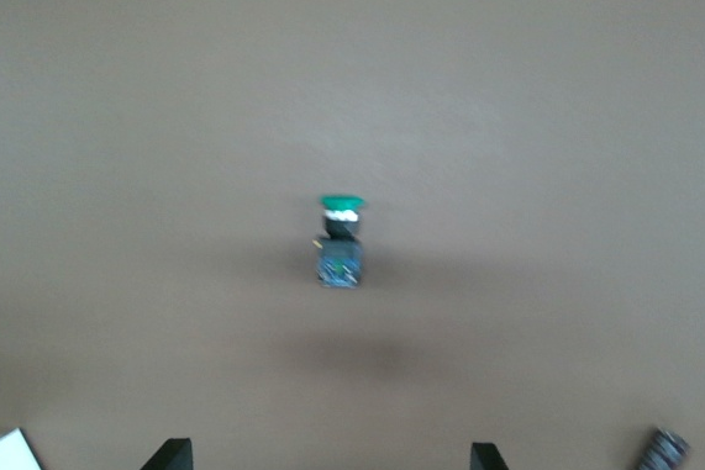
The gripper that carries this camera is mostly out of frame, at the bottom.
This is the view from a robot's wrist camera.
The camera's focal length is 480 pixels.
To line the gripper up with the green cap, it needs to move 1.6 centimeters left.
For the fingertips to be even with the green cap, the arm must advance 25.8 centimeters.
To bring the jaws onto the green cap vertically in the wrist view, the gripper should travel 9.8 centimeters up.
